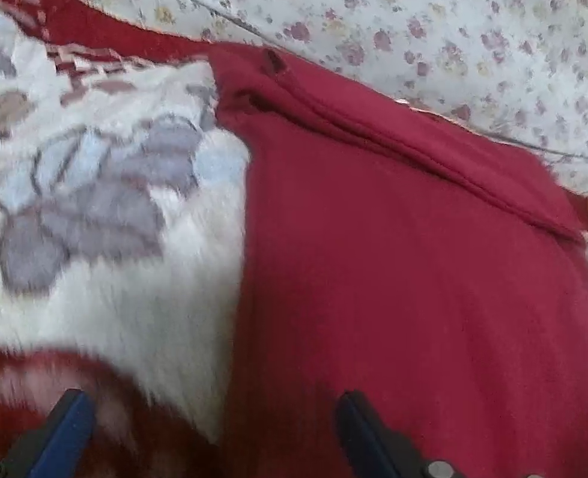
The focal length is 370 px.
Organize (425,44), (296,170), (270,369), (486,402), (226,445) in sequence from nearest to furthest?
(226,445) → (270,369) → (486,402) → (296,170) → (425,44)

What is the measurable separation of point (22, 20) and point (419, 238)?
412 millimetres

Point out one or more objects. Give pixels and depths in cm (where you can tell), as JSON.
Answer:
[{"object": "folded band", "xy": [429, 144]}, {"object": "red garment", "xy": [400, 281], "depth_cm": 18.7}]

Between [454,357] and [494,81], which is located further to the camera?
[494,81]

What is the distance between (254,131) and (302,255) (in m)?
0.095

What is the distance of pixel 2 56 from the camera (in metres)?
0.235

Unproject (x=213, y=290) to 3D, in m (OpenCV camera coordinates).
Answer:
(-0.033, 0.021, 0.149)

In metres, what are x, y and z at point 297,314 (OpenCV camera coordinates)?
(0.002, 0.032, 0.153)

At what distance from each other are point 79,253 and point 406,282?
0.526 feet

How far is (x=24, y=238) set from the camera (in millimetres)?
141

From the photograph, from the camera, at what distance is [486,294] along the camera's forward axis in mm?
210

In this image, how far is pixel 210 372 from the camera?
0.128m

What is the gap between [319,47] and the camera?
0.443m

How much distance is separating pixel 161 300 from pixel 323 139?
16.4 cm

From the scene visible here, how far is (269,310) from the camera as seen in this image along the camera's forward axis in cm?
15.0

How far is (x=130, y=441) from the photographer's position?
10.3cm

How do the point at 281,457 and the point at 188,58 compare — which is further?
the point at 188,58

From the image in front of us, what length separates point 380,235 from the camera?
0.204m
